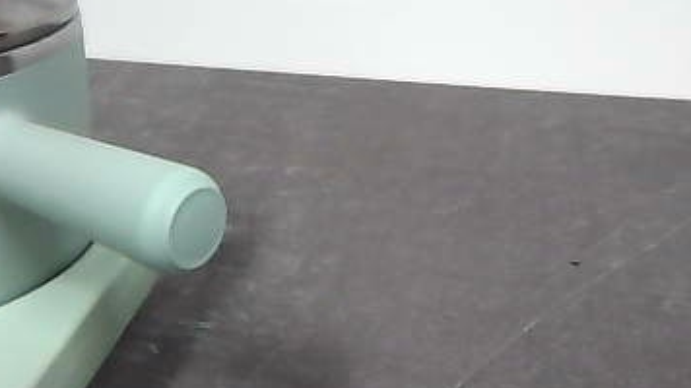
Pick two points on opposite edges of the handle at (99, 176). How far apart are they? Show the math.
Actual span ≈ 2.7 cm
Edge pixels: (84, 232), (108, 146)
Span in the image = √((108 - 84)² + (232 - 146)²) = 89 px
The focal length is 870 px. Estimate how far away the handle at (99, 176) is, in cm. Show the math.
Distance from the camera = focal length × actual span / span in the image = 870 × 2.7 / 89 = 26.4 cm
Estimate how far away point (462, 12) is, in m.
0.70
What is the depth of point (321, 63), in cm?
73.2
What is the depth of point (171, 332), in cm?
39.2
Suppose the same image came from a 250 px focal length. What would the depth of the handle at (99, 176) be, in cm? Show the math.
Distance from the camera = focal length × actual span / span in the image = 250 × 2.7 / 89 = 7.6 cm
